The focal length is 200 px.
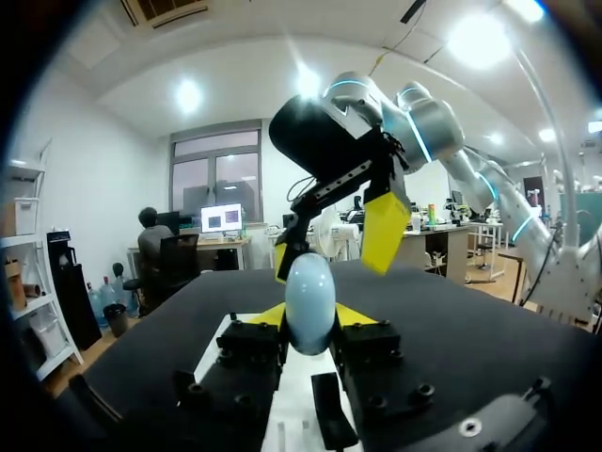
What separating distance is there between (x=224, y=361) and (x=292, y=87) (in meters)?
2.506

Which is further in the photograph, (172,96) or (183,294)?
(172,96)

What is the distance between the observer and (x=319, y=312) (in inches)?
4.04

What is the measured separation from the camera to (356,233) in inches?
46.49

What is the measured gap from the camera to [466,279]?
5.931 ft

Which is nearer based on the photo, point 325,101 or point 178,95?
point 325,101

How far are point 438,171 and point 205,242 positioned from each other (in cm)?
386.0

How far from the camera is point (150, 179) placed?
7.569 feet

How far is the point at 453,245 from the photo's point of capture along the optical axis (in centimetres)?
151.9

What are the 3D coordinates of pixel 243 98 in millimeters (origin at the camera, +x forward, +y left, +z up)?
(1962, 827, 1634)

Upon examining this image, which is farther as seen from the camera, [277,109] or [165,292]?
[277,109]

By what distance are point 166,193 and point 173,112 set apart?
1.330 m

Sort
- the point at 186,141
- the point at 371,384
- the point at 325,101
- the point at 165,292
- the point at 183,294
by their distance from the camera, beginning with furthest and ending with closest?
the point at 186,141
the point at 165,292
the point at 183,294
the point at 325,101
the point at 371,384

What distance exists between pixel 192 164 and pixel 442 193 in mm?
4359

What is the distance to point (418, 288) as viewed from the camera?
0.370 m

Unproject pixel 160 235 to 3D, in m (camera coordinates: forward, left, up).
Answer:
(1.413, 1.345, -0.052)

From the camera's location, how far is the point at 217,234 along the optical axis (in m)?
2.281

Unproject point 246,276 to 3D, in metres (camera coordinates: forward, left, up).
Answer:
(0.588, 0.197, -0.145)

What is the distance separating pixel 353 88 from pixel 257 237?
8.439 ft

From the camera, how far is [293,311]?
10.4cm

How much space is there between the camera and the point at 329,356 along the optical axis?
194 mm

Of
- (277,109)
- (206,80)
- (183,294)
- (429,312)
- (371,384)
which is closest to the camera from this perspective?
(371,384)

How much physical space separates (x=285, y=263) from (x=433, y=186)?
3.661 metres
